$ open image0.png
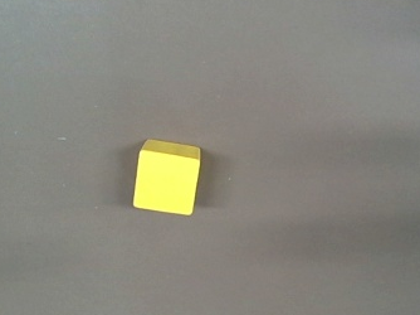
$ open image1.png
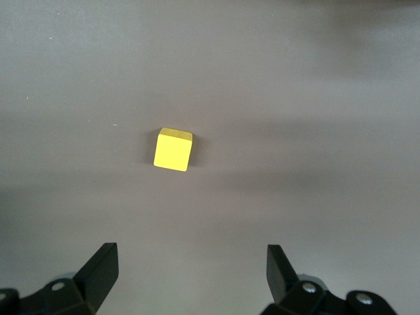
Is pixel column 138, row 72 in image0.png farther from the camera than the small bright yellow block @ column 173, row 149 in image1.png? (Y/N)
Y.

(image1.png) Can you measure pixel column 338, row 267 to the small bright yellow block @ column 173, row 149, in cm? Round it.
43 centimetres.

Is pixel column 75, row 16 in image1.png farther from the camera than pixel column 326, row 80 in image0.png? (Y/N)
N.

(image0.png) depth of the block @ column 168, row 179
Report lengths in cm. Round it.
40 centimetres.

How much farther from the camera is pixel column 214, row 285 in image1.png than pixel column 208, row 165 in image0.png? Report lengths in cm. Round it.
7 centimetres.

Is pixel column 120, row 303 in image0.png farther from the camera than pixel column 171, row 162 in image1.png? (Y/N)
Y.

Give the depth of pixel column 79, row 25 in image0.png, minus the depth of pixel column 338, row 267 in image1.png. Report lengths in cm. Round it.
-10 centimetres.

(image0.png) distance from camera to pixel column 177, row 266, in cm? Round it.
47 centimetres.

